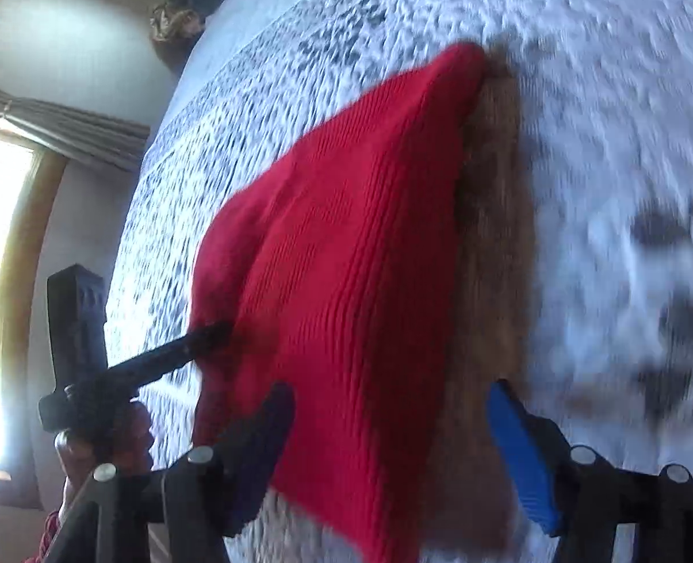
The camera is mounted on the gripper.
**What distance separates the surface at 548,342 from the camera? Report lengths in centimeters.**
About 11.6 cm

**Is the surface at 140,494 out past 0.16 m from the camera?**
No

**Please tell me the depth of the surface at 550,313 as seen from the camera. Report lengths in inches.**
About 4.7 in

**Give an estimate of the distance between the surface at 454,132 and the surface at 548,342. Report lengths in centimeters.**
About 10.4 cm

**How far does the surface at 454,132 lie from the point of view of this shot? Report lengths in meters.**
About 0.152 m

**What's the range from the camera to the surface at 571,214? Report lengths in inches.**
About 4.7 in

